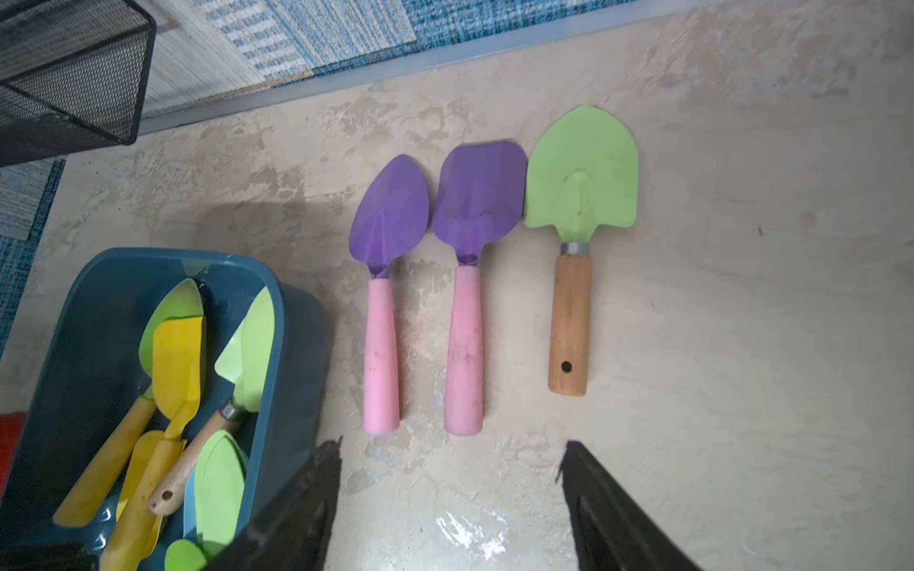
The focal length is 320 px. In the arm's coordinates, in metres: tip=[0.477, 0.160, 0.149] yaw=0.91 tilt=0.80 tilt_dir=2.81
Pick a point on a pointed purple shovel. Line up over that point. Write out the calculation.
Pointed purple shovel: pixel (392, 215)
Spot straight below the gripper: (515, 420)
Gap right in the image ≈ -0.084 m
Gap up in the image ≈ 0.137 m
Image right, in the arm's axes = (cos(yaw), sin(yaw)) = (cos(0.91), sin(0.91)) = (0.614, 0.790)
Image up, in the arm's axes = (-sin(yaw), cos(yaw)) = (-0.790, 0.614)
Move = gap right * image right + gap up * image up = -0.084 * (0.614, 0.790) + 0.137 * (-0.790, 0.614) = (-0.160, 0.018) m
Target = tip + move = (0.477, 0.160) + (-0.160, 0.018) = (0.317, 0.178) m
Length of the move = sqrt((-0.160)^2 + 0.018^2) = 0.161 m
Lined up to begin with (within 0.02 m)? 0.161 >= 0.02, so no
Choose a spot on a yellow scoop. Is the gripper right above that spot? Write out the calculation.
Yellow scoop: pixel (179, 336)
Spot straight below the gripper: (515, 420)
Gap right in the image ≈ -0.310 m
Gap up in the image ≈ 0.059 m
Image right, in the arm's axes = (cos(yaw), sin(yaw)) = (cos(0.91), sin(0.91)) = (0.614, 0.790)
Image up, in the arm's axes = (-sin(yaw), cos(yaw)) = (-0.790, 0.614)
Move = gap right * image right + gap up * image up = -0.310 * (0.614, 0.790) + 0.059 * (-0.790, 0.614) = (-0.237, -0.209) m
Target = tip + move = (0.477, 0.160) + (-0.237, -0.209) = (0.240, -0.049) m
Length of the move = sqrt((-0.237)^2 + (-0.209)^2) = 0.316 m
Lined up (within 0.02 m)? 0.316 >= 0.02, so no
